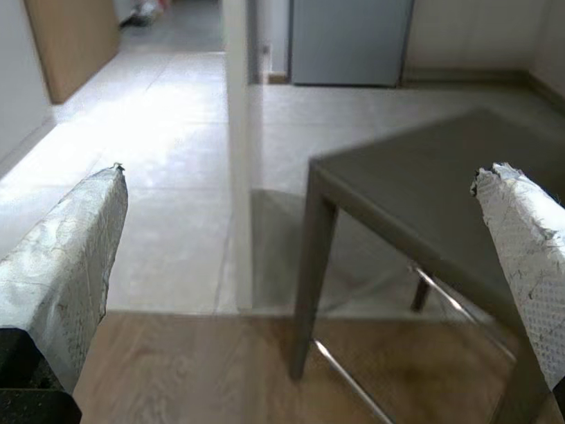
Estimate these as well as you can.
please estimate depth for the grey stool at (443, 177)
A rough figure will do. Tell me briefly. 2 feet.
depth of the spot at (156, 255)
A rough figure will do. Tell me briefly. About 4 feet.
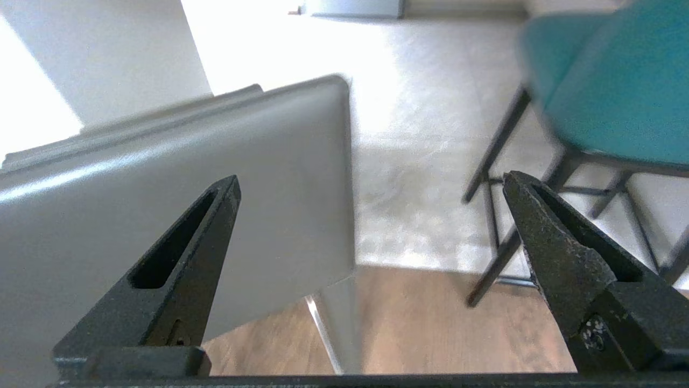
please estimate depth for the spot at (482, 108)
A rough figure will do. Tell me briefly. 5 feet.
